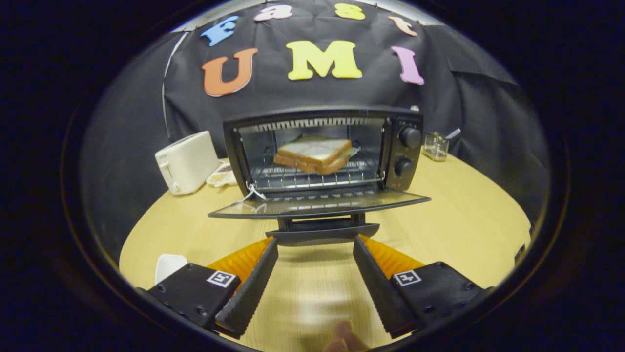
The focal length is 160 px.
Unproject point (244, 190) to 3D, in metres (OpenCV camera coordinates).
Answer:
(-0.133, 0.017, 0.275)

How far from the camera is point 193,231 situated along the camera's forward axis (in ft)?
0.731

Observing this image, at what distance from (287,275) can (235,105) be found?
0.774 metres

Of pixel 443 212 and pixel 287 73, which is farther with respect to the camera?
pixel 287 73

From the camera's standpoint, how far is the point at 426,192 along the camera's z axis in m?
0.308

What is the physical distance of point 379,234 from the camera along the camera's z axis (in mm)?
224

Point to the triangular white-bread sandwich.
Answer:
(314, 154)

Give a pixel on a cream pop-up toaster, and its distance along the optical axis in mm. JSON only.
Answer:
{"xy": [187, 162], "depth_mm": 321}

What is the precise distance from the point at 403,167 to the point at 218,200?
401 mm

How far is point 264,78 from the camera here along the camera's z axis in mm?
554

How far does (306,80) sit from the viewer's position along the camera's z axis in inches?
22.59

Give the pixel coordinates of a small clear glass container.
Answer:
[434, 146]

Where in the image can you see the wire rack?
[318, 178]

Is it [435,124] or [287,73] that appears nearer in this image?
[287,73]

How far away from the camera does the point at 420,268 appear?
0.067m

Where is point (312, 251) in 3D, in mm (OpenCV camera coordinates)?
(-5, 109, 204)

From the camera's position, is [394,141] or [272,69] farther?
[272,69]

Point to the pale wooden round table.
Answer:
(463, 220)

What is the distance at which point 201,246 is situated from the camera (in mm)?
191

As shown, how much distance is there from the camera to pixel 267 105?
0.614 m

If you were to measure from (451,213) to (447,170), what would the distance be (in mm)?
240

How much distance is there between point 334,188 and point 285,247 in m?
0.151

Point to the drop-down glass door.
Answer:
[320, 203]
